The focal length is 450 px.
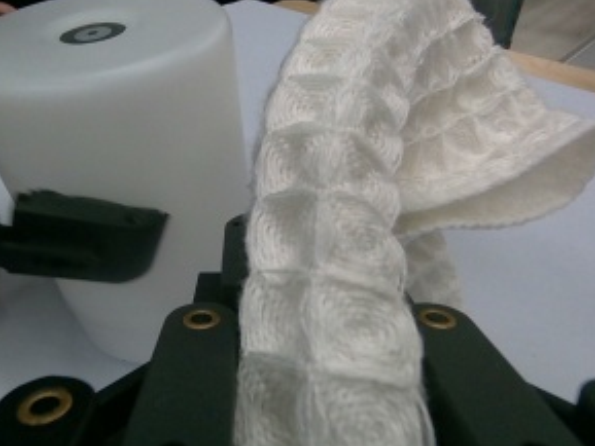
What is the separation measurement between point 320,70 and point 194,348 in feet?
0.190

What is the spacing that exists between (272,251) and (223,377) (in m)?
0.022

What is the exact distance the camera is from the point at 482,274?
217 millimetres

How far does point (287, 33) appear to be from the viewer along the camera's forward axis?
452 millimetres

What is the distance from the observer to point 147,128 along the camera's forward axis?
4.91 inches

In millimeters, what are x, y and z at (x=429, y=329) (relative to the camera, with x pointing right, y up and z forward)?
(22, -18, 78)

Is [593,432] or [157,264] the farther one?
[157,264]

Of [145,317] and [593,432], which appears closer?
[593,432]

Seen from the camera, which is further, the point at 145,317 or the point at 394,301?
the point at 145,317

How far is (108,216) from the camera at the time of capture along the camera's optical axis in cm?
13.0

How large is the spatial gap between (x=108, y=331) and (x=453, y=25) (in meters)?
0.159

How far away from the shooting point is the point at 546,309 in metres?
0.202

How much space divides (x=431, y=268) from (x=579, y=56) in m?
2.320

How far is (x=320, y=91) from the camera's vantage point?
3.42 inches

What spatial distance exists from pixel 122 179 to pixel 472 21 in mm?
107

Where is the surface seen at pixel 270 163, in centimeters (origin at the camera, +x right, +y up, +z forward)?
(-0.5, 1.1, 8.2)

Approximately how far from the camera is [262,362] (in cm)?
6.6

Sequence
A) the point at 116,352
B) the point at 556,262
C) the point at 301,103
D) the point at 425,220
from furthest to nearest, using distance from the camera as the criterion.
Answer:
the point at 556,262 > the point at 116,352 > the point at 425,220 > the point at 301,103

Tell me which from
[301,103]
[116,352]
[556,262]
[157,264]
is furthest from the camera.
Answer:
[556,262]

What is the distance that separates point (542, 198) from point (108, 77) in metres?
0.125

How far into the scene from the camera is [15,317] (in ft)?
0.655

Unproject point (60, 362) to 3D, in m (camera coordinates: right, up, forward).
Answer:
(-0.102, -0.060, 0.183)

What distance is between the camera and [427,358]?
0.231 ft
